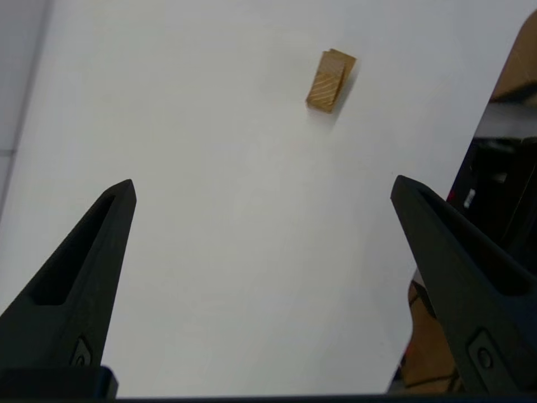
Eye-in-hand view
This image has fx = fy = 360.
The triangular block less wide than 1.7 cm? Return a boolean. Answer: false
